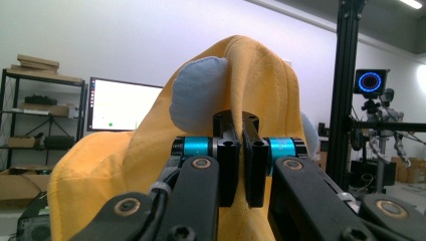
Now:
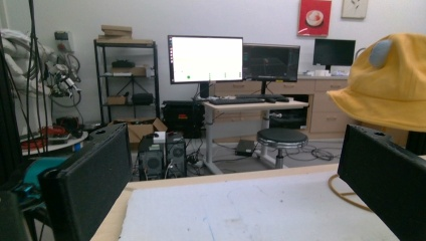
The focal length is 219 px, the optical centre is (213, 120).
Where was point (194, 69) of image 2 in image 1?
[117, 116]
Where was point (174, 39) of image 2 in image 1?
[97, 82]
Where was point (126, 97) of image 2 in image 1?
[37, 139]
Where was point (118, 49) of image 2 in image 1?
[37, 83]
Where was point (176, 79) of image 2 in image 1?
[94, 126]
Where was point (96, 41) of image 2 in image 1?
[7, 71]
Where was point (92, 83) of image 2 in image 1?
out of view
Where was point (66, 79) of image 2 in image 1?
out of view
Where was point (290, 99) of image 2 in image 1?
hidden
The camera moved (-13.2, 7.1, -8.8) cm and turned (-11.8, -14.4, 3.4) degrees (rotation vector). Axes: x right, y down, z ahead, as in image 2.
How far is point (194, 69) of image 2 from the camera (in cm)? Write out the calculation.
In image 1: (117, 116)
Lens distortion: small
Corrected for the turn = (117, 116) rotated by (11.8, 14.4, -3.4) degrees = (175, 76)
Parallax in x = 175 − 194 = -19 px
Pixels from centre = 175 − 213 = -38 px
Depth = (focal length × move right − pixels from centre × move ahead) / parallax = (219 × (-13.2) − (-38) × (-8.8)) / (-19) = (-2890.8 − 334.4) / (-19) = -3225.2 / (-19) = 169.7 cm
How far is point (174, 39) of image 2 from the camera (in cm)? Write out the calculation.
In image 1: (97, 82)
Lens distortion: small
Corrected for the turn = (97, 82) rotated by (11.8, 14.4, -3.4) degrees = (153, 44)
Parallax in x = 153 − 174 = -21 px
Pixels from centre = 153 − 213 = -60 px
Depth = (focal length × move right − pixels from centre × move ahead) / parallax = (219 × (-13.2) − (-60) × (-8.8)) / (-21) = (-2890.8 − 528) / (-21) = -3418.8 / (-21) = 162.8 cm
